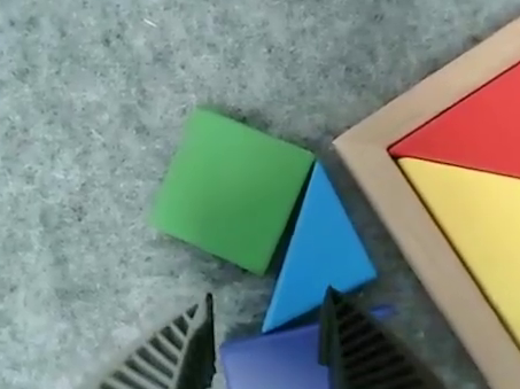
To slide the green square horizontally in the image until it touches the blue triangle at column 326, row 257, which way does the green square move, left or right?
right
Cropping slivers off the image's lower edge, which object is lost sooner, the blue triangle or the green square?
the blue triangle
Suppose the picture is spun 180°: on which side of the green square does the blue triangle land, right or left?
left
